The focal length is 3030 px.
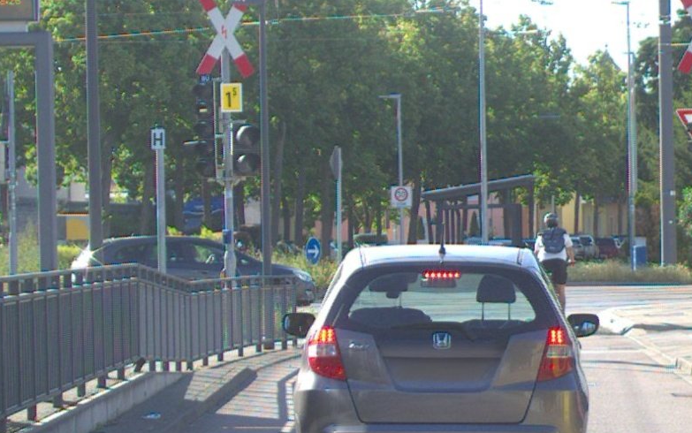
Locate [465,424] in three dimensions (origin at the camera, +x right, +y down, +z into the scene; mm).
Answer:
(645, 1116, 16301)

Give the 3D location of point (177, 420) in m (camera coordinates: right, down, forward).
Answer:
(-1.30, 1.56, 23.36)

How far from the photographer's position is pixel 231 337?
112 ft

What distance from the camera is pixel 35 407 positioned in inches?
748

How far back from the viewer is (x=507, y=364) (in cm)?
1634

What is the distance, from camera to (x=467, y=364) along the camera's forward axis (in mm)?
16354

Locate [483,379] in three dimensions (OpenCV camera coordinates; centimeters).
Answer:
(74, 88, 1631)

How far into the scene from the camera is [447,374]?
16352mm

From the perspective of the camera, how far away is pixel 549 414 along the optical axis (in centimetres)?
1631

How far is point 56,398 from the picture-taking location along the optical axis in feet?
65.1

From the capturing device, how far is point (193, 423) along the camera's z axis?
23.3m

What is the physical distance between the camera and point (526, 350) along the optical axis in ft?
53.5
